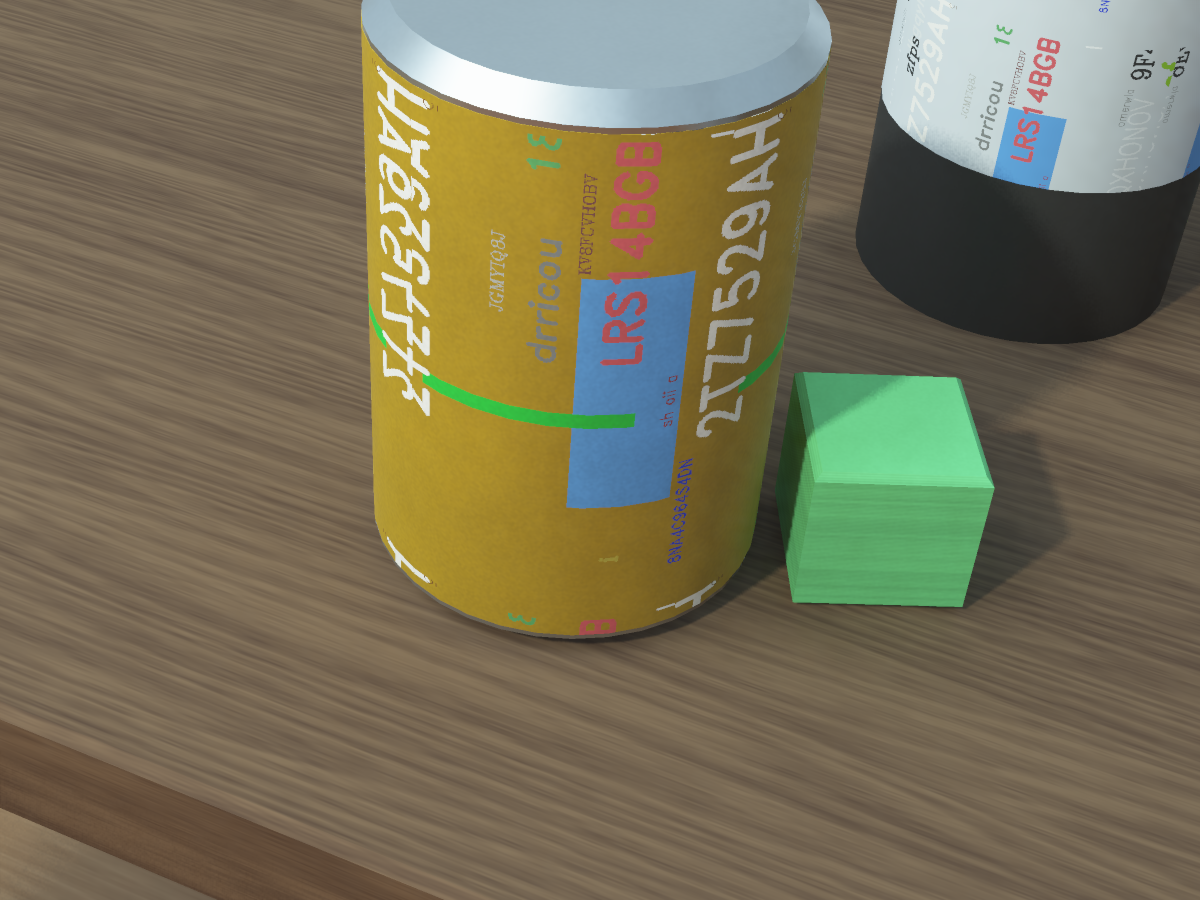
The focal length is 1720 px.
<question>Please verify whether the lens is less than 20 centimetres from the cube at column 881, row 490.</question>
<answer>No</answer>
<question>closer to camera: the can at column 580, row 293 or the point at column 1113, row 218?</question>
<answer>The can at column 580, row 293</answer>
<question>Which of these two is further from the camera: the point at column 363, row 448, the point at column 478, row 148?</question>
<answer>The point at column 363, row 448</answer>
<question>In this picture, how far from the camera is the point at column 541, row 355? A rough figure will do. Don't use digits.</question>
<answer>Twenty-seven centimetres</answer>
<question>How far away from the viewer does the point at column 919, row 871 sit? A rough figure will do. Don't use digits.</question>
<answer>Twenty-eight centimetres</answer>
